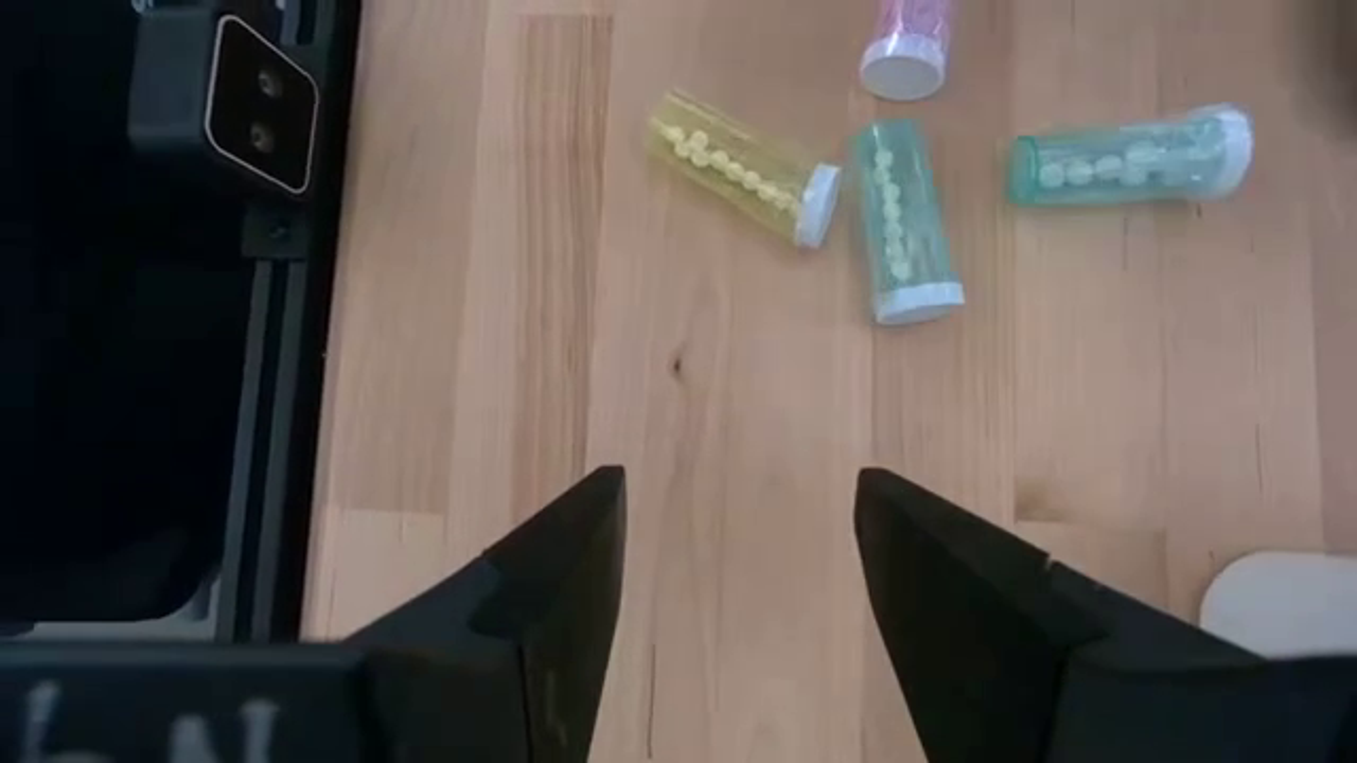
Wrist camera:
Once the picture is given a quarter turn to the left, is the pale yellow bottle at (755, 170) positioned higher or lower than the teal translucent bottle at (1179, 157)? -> Lower
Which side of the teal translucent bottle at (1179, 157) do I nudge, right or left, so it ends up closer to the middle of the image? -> Right
